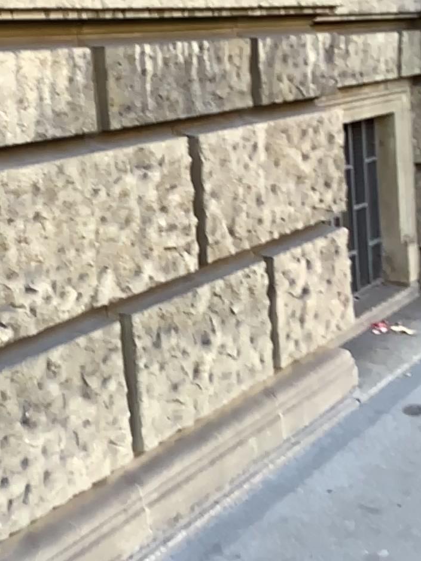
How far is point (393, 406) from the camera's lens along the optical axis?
416 cm

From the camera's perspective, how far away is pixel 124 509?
291cm

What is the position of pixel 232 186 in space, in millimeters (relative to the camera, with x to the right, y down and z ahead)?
(76, -327, 3320)

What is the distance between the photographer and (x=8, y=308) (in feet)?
8.09

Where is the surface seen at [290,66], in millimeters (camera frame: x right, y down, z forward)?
(314, -841, 3712)

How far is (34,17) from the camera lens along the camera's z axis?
248cm

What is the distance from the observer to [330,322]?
3966 mm

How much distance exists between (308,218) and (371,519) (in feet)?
3.92

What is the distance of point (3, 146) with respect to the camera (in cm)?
251

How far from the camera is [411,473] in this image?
3.50 meters

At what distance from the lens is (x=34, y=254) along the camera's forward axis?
8.28 ft

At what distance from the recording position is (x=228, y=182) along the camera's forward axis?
329 cm

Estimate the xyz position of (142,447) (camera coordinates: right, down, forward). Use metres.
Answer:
(-0.21, 0.52, 2.99)

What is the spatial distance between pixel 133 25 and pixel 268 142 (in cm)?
86
